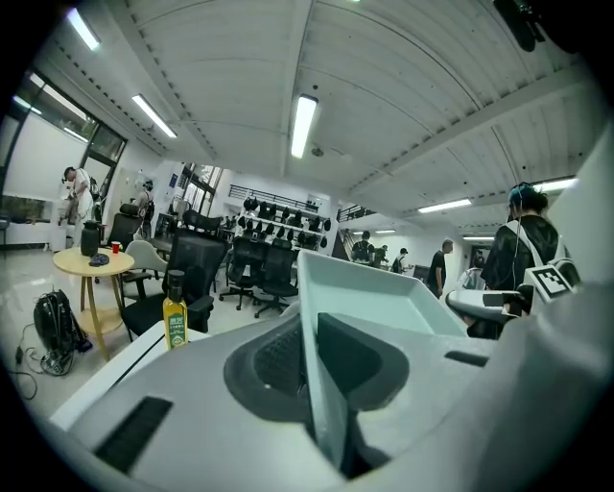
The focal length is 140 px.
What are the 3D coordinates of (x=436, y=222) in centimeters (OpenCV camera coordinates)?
(404.4, -63.8, 367.4)

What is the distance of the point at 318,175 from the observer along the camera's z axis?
3.33 metres

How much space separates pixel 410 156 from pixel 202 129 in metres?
3.69

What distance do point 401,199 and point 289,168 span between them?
299.1cm

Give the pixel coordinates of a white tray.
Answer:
[369, 289]

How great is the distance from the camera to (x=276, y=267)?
2177 mm

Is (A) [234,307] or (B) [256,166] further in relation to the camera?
(B) [256,166]

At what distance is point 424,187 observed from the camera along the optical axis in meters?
2.47

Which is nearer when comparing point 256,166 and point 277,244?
point 277,244

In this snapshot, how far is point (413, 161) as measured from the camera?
171.2 cm

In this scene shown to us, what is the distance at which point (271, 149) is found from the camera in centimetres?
256.6

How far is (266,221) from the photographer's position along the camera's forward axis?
2776 mm

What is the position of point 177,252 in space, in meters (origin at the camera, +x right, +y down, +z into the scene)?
(-1.014, 0.074, 0.895)

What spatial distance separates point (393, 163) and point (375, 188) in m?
1.18

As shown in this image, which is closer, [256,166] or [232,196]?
[256,166]

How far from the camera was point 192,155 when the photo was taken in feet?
8.93

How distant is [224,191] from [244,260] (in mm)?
4772

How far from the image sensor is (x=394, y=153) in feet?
6.24
